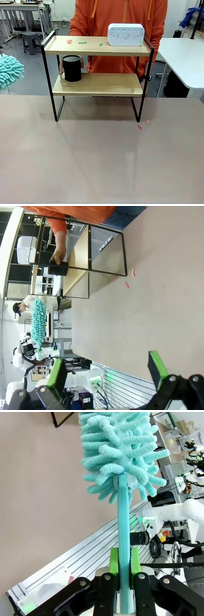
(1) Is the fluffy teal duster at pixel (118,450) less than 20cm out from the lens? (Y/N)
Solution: Y
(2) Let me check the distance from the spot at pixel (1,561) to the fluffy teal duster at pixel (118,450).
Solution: 33.8cm
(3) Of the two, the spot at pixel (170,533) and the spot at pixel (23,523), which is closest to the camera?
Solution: The spot at pixel (23,523)
